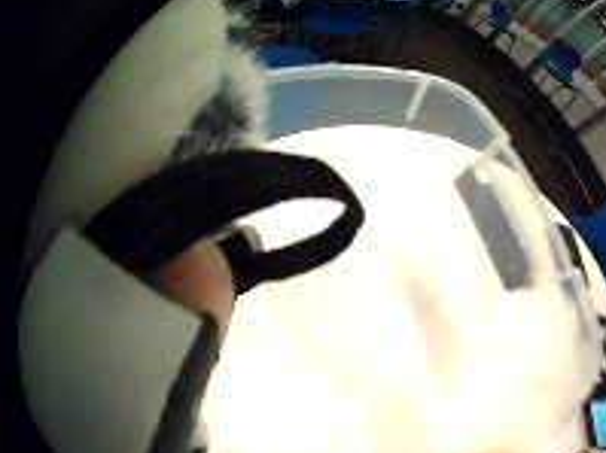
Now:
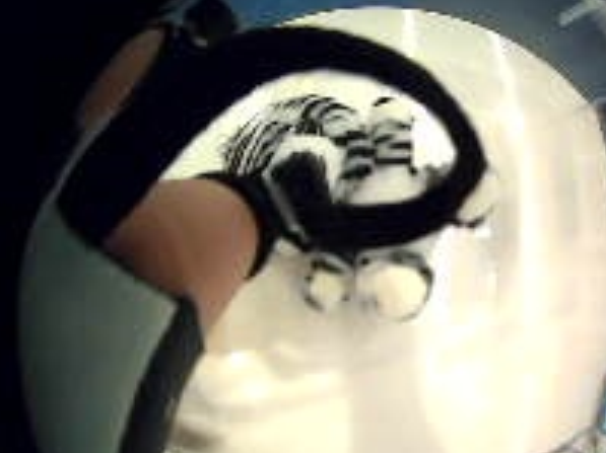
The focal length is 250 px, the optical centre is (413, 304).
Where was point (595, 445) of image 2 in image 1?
out of view
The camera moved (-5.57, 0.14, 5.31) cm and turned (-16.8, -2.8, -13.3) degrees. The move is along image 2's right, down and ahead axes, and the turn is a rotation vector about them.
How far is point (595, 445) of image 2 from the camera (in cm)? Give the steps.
In image 1: out of view, so can't triangulate
Depth by eye ≈ 37.6 cm
